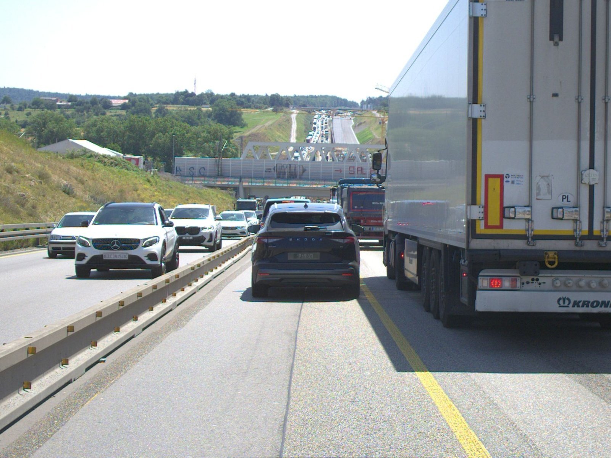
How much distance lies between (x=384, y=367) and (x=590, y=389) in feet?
7.12

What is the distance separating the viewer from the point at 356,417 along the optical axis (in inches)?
371

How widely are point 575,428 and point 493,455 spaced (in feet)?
4.28

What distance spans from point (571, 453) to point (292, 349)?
5.98 metres

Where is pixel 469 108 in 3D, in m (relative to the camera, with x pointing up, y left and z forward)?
(1.31, -1.78, 14.23)

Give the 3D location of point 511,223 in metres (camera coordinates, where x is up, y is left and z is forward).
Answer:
(0.06, -2.06, 13.06)

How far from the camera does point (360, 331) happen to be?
16.1m

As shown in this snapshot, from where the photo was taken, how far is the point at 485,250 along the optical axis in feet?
42.8

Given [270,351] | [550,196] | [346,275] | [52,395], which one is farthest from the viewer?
[346,275]

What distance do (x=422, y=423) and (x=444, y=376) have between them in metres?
2.70

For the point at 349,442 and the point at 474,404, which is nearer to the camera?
the point at 349,442

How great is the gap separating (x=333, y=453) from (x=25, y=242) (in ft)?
127

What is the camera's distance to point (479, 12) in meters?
13.6

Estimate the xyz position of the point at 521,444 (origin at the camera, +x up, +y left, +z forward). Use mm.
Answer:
(-1396, -1409, 8522)

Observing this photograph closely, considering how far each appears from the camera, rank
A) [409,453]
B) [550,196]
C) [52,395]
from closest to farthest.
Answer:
[409,453], [52,395], [550,196]

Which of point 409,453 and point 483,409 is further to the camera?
point 483,409

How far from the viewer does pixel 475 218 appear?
13.4 meters

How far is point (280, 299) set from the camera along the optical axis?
21.5m

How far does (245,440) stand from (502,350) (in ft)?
18.5

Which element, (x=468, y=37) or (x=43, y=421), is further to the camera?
(x=468, y=37)

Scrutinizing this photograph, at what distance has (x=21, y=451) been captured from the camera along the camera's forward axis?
321 inches

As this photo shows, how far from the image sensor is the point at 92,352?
12123 millimetres

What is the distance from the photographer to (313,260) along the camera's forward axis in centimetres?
2072
